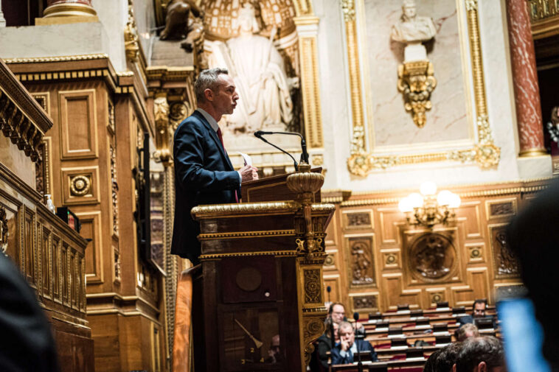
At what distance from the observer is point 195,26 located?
16.5 metres

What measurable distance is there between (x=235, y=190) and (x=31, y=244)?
143 cm

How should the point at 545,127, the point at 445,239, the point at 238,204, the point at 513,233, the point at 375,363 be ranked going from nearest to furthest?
the point at 513,233 < the point at 238,204 < the point at 375,363 < the point at 445,239 < the point at 545,127

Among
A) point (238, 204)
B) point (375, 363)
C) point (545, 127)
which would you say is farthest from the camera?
point (545, 127)

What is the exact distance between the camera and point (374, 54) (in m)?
23.4

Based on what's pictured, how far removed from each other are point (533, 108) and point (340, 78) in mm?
3287

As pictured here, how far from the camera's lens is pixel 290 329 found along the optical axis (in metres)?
5.70

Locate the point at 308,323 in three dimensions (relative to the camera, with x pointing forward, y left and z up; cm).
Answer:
(580, -12, -59)

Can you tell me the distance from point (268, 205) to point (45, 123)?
3.11 m

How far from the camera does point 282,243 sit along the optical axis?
579 centimetres

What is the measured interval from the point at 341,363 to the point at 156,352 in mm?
1951

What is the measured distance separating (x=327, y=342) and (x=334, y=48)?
10303 millimetres

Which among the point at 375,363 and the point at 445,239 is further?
the point at 445,239

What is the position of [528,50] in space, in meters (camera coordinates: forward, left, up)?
(22.73, -4.15, 2.26)

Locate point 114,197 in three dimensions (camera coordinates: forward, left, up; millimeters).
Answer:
(12054, 1458, -104)

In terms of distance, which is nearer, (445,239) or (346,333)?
(346,333)

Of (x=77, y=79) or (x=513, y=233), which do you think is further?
(x=77, y=79)

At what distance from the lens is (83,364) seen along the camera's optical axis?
8.33m

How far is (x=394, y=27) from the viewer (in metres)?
23.3

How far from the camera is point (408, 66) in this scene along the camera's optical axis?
23.0 metres

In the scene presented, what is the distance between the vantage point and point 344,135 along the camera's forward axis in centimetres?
2305

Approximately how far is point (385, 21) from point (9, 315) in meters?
22.7

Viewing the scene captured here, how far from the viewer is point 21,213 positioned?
22.8 ft
